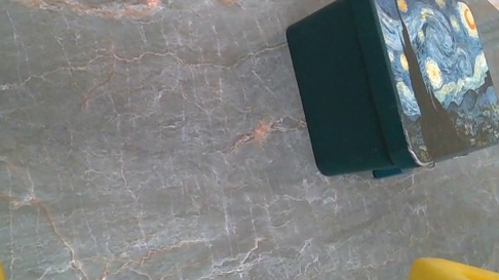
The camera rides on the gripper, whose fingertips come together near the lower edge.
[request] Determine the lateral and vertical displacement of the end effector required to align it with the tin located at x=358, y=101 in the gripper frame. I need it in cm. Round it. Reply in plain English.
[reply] The sideways and vertical offset from the gripper's axis to the tin located at x=358, y=101 is 10 cm to the right and 3 cm down.
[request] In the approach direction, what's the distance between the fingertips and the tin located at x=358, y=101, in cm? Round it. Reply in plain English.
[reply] The fingertips would draw level with the tin located at x=358, y=101 after a forward move of 18 cm.
